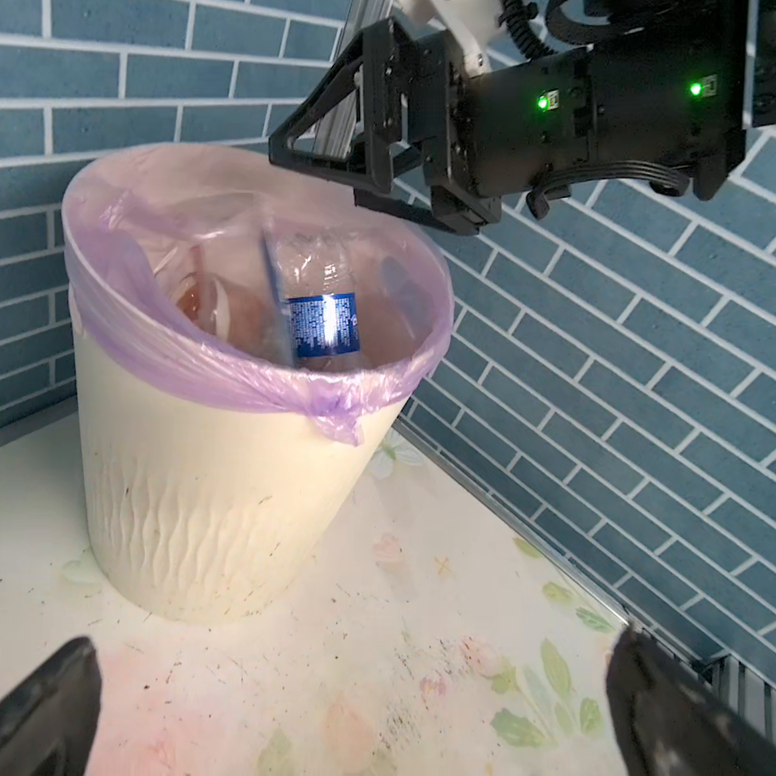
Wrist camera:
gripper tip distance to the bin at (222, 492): 244 millimetres
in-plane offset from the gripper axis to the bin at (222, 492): 77 millimetres to the left and 128 millimetres down
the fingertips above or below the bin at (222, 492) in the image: below
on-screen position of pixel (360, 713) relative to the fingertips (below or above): below
